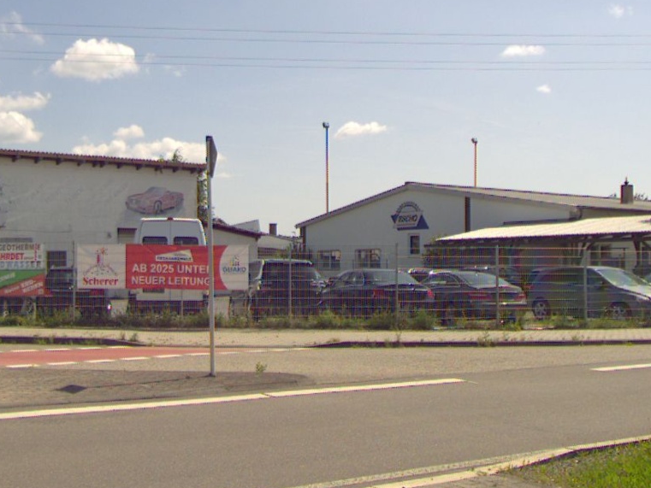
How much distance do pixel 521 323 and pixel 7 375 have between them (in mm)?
12999

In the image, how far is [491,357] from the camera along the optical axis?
44.3 ft

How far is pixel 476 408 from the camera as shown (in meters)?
8.76

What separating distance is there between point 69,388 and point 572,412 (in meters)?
5.23

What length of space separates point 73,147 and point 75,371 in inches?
1014

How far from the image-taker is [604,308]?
2231 centimetres

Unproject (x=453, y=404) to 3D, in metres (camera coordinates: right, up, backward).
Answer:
(1.31, -1.62, -9.01)

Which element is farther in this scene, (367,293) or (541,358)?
(367,293)

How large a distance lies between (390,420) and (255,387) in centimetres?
228

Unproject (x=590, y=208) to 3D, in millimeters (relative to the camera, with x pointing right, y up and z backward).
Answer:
(12471, 1567, -42334)

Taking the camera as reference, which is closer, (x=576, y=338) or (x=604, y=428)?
(x=604, y=428)

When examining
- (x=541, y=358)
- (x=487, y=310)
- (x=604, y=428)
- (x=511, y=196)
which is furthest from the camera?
(x=511, y=196)

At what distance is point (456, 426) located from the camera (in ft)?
25.6

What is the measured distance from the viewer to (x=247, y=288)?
1956 cm

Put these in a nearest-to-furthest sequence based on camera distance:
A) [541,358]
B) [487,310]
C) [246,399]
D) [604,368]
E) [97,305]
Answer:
[246,399] < [604,368] < [541,358] < [97,305] < [487,310]

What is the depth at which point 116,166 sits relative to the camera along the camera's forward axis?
36.2m

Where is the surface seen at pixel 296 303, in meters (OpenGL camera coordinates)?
(-0.72, -1.35, -19.76)

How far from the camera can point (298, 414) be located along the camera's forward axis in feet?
26.3

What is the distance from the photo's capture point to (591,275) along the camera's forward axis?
864 inches

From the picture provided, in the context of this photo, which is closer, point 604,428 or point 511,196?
point 604,428

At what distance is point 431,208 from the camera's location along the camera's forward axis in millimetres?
49072

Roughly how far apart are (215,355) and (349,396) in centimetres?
400

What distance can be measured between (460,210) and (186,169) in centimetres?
1659
